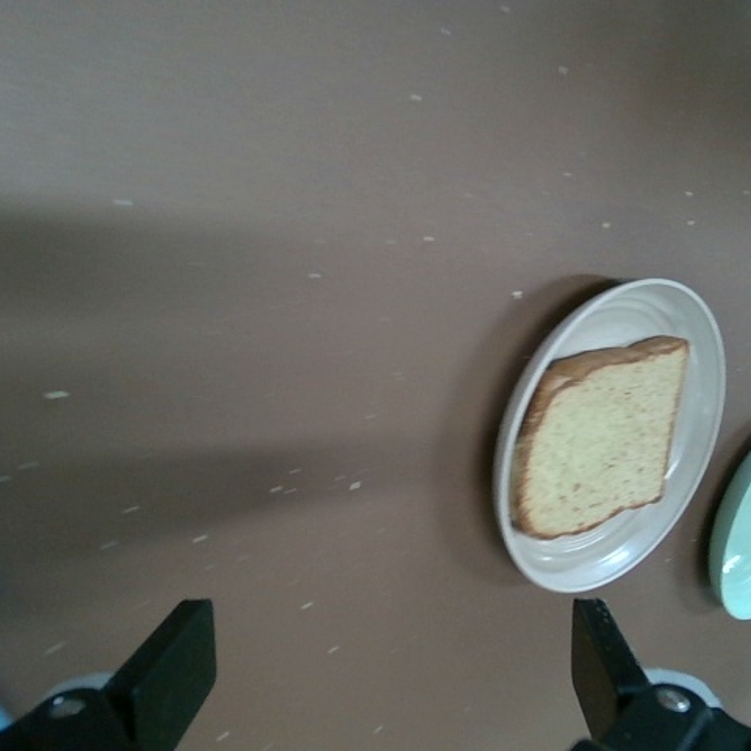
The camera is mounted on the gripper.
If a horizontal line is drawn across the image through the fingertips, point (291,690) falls below it.
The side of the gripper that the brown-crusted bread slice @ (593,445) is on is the right.
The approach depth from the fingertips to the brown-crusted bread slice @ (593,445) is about 19 cm.
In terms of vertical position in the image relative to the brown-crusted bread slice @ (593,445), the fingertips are further down.
